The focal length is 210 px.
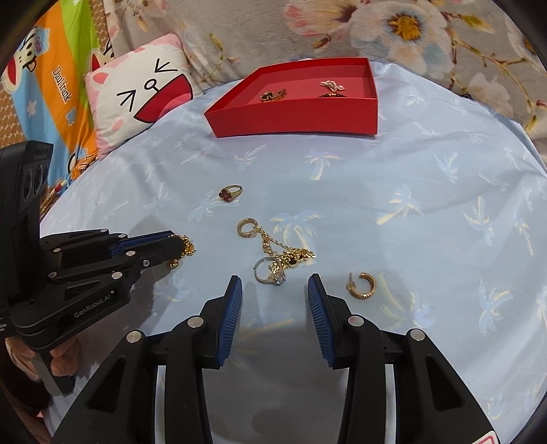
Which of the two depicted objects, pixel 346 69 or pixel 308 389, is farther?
pixel 346 69

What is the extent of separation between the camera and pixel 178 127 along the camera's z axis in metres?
0.393

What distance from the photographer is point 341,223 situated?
6.27 inches

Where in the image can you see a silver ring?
(270, 273)

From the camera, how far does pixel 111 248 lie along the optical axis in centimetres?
12.8

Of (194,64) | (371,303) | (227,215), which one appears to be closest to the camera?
(371,303)

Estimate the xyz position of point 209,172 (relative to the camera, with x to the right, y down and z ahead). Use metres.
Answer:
(-0.079, -0.069, 0.241)

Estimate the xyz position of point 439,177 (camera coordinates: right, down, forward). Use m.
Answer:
(0.176, -0.055, 0.170)

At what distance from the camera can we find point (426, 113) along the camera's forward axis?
231 millimetres

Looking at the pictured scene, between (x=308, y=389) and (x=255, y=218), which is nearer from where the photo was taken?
(x=308, y=389)

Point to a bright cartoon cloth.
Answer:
(51, 79)

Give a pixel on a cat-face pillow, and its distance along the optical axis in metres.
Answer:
(144, 99), 0.421 metres

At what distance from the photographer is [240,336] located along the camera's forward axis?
118mm

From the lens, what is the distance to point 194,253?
0.166 metres

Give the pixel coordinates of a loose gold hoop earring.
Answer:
[362, 286]

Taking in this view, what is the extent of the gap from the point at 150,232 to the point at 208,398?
0.167m

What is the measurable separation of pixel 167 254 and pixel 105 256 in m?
0.057

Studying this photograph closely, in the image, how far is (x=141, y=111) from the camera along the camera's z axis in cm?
43.4

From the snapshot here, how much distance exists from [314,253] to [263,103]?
7.86 inches

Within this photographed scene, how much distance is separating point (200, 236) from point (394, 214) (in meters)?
0.165

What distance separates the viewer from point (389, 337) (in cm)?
7.1
